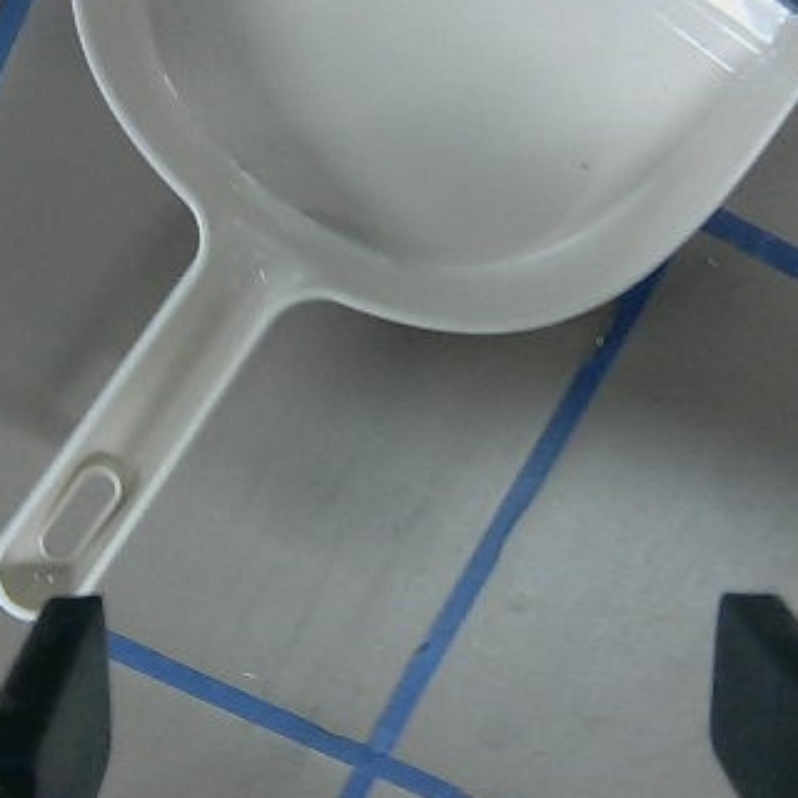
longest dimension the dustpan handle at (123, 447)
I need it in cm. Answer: My estimate is 13.7 cm.
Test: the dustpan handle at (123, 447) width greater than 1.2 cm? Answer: yep
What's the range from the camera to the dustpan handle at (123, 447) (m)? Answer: About 0.350 m from the camera.
